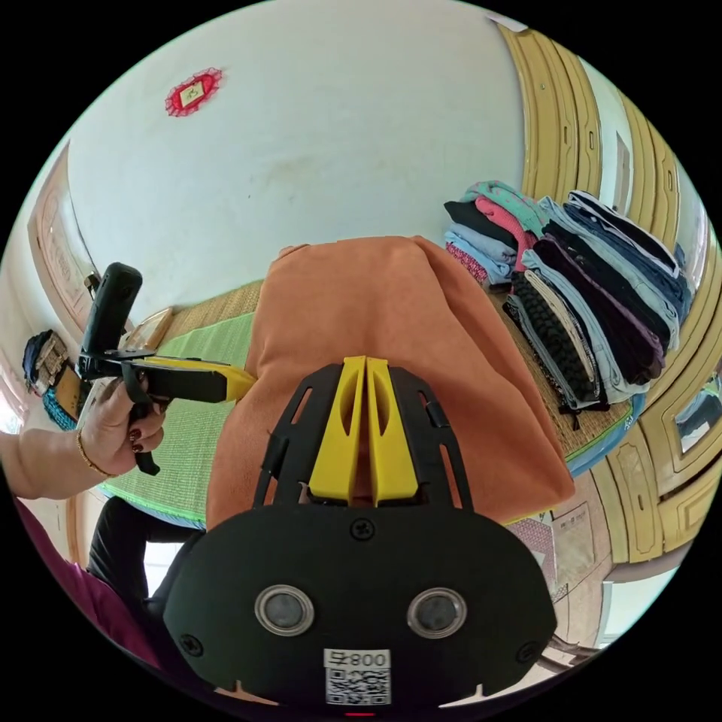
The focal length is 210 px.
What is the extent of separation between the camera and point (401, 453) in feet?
0.234

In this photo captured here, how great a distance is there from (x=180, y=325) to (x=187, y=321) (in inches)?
1.94

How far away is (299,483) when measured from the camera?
0.199ft

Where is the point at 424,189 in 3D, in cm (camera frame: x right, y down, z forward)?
(27.0, -81.8, 74.9)

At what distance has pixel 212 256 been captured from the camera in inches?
31.08

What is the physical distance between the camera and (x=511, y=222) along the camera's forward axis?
1.762 feet

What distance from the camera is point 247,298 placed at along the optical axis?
845 mm

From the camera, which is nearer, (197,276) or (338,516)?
(338,516)

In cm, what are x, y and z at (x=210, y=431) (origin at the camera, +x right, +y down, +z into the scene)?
(-39.1, 16.2, 43.1)

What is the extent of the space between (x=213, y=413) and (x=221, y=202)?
2.940ft

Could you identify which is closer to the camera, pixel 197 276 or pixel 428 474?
pixel 428 474

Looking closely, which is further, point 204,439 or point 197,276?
point 197,276

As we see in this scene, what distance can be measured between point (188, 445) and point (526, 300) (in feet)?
3.154

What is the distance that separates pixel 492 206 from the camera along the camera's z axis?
0.580m

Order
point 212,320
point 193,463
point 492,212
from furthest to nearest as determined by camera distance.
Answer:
point 212,320 → point 492,212 → point 193,463

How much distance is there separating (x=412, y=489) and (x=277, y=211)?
107.3 cm

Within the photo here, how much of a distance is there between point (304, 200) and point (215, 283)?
0.617m

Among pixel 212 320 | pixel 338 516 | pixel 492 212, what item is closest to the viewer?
pixel 338 516

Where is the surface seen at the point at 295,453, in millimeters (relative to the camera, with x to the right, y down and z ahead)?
(-25, 31, 69)

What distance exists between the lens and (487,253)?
628 millimetres

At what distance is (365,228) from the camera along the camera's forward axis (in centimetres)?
86.9

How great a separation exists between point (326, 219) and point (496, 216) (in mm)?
719

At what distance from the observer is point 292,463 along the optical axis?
0.215ft
